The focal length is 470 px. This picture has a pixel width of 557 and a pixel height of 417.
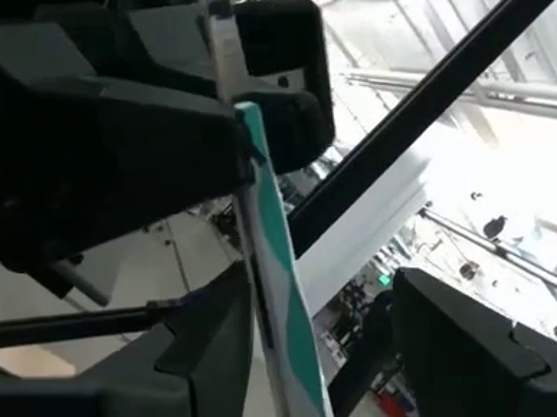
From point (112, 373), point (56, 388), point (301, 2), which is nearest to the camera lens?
point (56, 388)

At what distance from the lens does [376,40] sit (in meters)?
4.361

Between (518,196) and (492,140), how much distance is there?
1.796 ft

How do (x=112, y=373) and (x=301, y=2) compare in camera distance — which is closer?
(x=112, y=373)

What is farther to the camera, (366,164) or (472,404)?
(366,164)

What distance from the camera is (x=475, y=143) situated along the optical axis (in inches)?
154.97

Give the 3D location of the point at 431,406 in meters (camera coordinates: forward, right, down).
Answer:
(0.083, 0.027, 0.035)

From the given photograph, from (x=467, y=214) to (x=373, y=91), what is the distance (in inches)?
57.92

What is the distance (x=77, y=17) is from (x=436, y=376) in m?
0.138

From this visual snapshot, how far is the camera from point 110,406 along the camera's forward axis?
3.6 centimetres

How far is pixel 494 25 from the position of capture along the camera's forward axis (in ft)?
1.680

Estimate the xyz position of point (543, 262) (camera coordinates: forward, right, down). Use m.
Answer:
(3.840, 2.200, 0.448)

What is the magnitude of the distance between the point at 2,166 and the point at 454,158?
4208 millimetres

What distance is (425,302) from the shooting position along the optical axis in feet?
0.277

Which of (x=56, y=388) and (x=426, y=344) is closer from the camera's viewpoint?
(x=56, y=388)

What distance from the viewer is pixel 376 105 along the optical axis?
4.538 m

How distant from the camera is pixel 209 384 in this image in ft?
0.208

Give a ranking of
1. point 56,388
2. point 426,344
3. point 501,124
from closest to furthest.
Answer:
point 56,388 < point 426,344 < point 501,124

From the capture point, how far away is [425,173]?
12.173ft

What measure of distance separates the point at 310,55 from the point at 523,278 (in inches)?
174.86

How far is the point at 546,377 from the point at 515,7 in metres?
0.572

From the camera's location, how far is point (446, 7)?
3.301 metres

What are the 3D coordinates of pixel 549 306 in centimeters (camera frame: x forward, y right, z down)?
(398.1, 233.0, 84.9)
